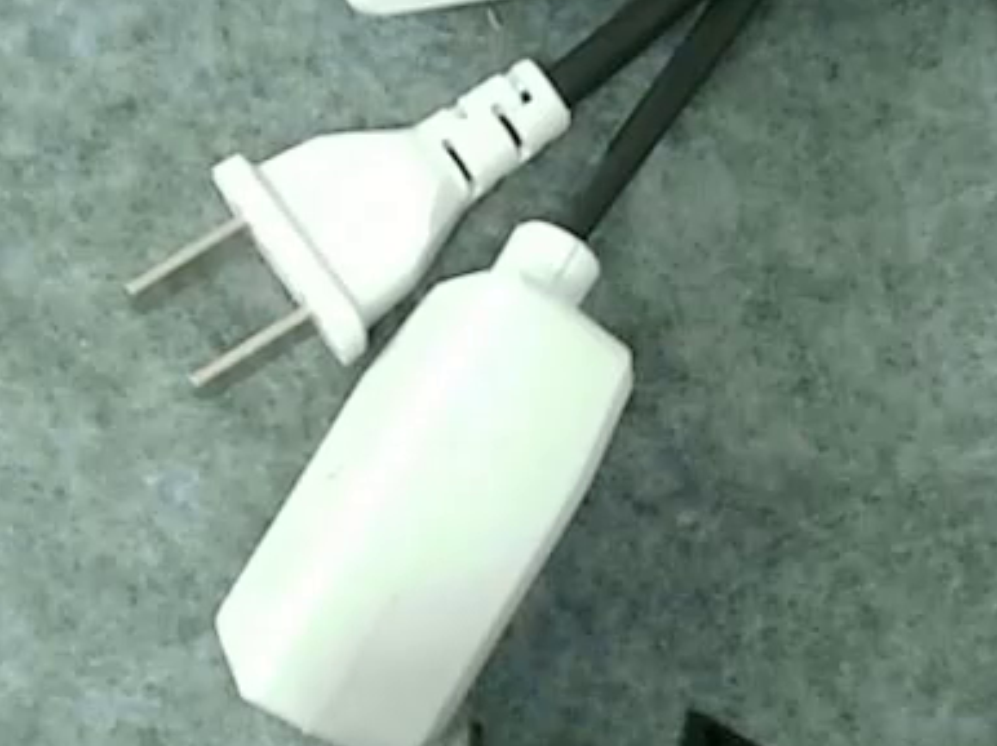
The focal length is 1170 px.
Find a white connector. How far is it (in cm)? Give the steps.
Pixel: (362, 618)
Endpoints: (298, 727), (585, 248)
Apparent size = √((585 - 298)² + (727 - 248)²) = 558 px
Real size ≈ 5.5 cm
Depth = focal length × real size / apparent size = 1170 × 5.5 / 558 = 11.5 cm
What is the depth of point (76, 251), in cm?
13.5
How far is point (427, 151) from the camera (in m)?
0.124
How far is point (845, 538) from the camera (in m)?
0.150
